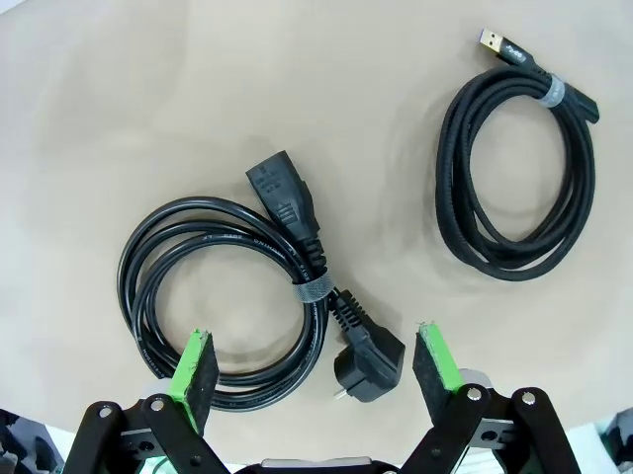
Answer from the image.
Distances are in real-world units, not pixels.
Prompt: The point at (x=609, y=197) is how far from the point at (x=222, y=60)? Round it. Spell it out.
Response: twenty-eight centimetres

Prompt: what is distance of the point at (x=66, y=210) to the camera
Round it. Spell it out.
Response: eighteen centimetres

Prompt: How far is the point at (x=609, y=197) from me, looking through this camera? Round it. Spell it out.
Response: twenty centimetres

